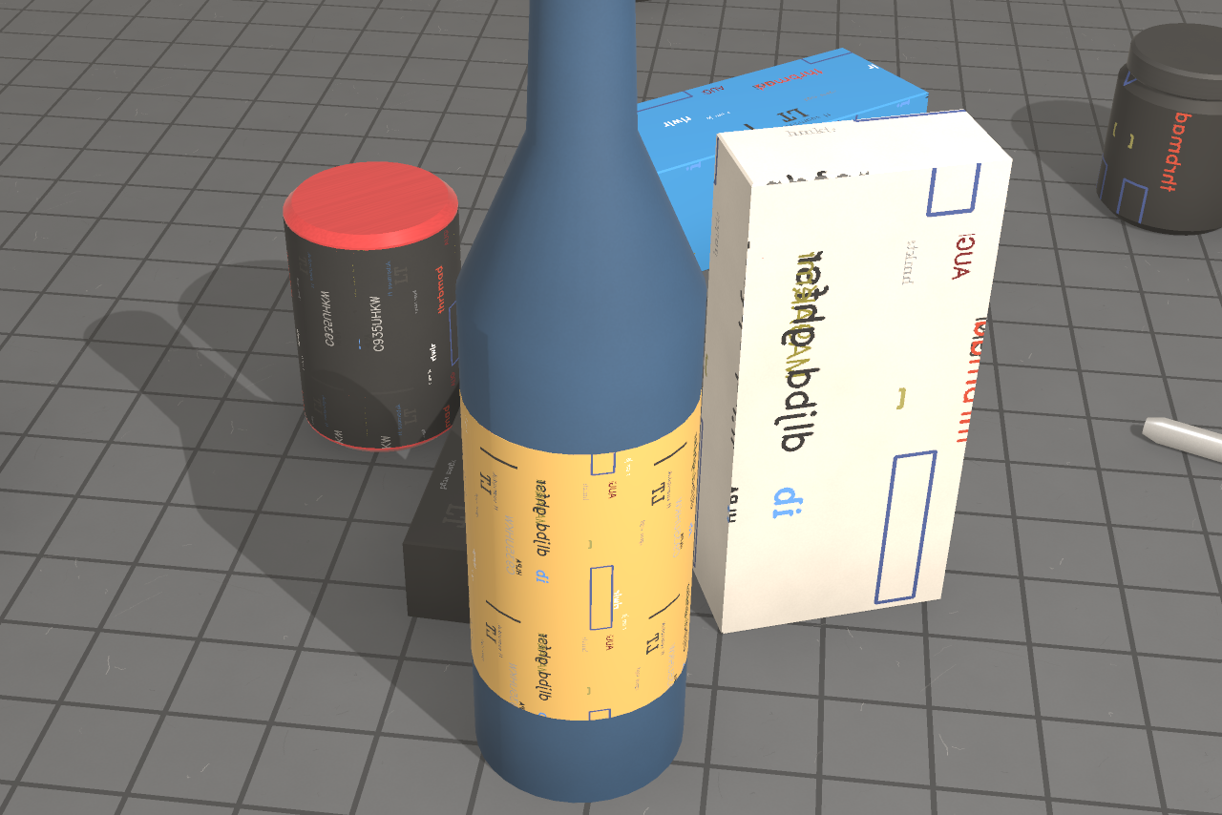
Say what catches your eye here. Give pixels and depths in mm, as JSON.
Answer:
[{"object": "box", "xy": [841, 361], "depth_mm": 600}]

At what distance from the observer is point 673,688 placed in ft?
1.92

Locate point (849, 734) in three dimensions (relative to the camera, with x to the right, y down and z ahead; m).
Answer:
(0.087, 0.119, 0.620)

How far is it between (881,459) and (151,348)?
0.38 m

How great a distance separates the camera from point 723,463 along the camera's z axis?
2.059ft

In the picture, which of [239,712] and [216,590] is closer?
[239,712]

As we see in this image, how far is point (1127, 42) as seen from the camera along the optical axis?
3.776 feet

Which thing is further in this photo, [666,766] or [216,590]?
[216,590]

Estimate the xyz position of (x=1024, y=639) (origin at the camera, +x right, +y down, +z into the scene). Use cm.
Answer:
(16.1, 9.0, 66.3)

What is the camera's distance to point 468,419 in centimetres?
52.5

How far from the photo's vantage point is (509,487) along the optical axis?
520 millimetres

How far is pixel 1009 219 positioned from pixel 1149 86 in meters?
0.10

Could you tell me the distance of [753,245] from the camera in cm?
56.4

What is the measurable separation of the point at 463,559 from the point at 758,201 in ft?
0.61

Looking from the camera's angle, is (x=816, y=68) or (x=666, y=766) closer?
(x=666, y=766)

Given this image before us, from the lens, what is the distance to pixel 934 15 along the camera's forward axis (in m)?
1.19

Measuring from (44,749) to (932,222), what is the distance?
0.36m

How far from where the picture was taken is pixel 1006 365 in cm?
82.2
